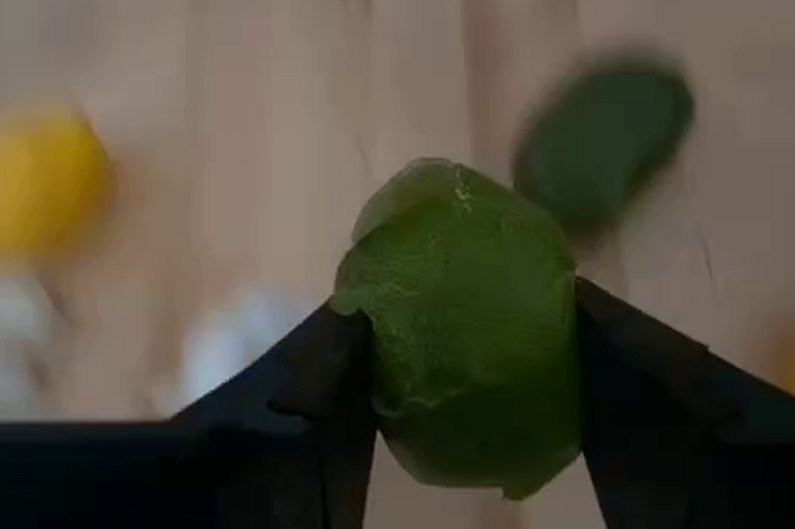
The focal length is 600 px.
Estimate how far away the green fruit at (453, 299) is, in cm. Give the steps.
Physical size ~ 5.3 cm
Edges: (445, 162), (464, 485)
Size in pixels = sqrt((464 - 445)**2 + (485 - 162)**2) = 324 px
Distance = focal length * physical size / size in pixels = 600 * 5.3 / 324 = 9.8 cm
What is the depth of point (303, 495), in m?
0.06
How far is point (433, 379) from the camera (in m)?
0.09
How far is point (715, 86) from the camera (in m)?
0.24
